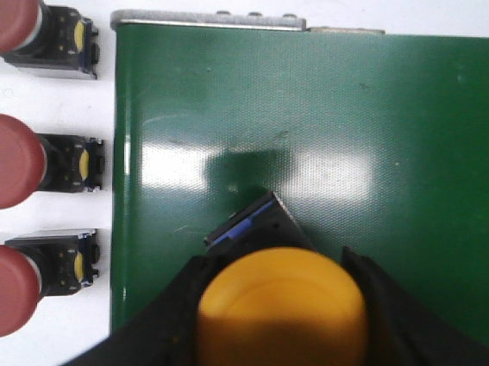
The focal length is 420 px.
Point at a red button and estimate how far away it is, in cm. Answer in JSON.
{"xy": [21, 151], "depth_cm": 16.6}
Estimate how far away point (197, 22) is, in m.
0.17
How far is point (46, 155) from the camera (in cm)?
17.8
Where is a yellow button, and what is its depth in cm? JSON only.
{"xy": [282, 318], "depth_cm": 9.3}
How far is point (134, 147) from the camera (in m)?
0.17
